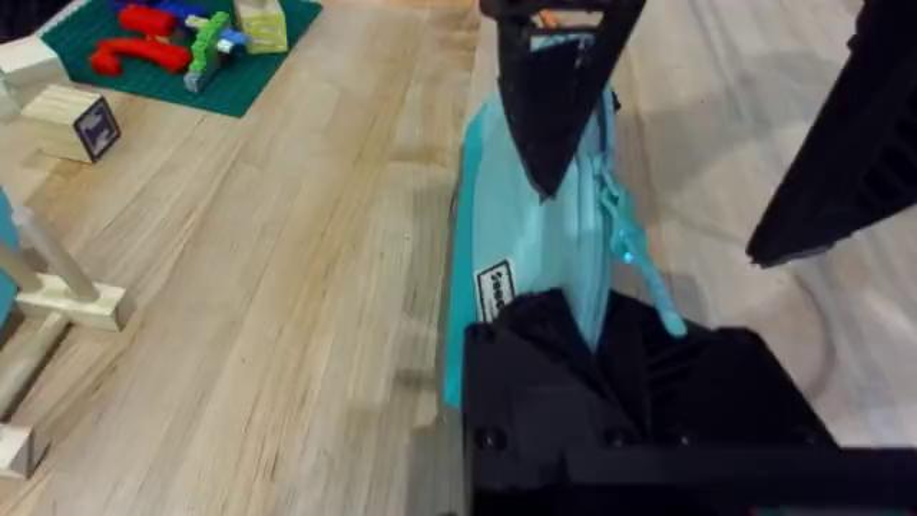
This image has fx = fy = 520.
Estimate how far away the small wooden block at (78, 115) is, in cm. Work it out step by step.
Actual size ≈ 4.5 cm
Edge pixels: (44, 150), (99, 95)
Apparent size = √((99 − 44)² + (150 − 95)²) = 78 px
Depth = focal length × actual size ÷ apparent size = 520 × 4.5 ÷ 78 = 30.0 cm
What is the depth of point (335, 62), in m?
0.40
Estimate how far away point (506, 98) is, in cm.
15.2
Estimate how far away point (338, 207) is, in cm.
31.1
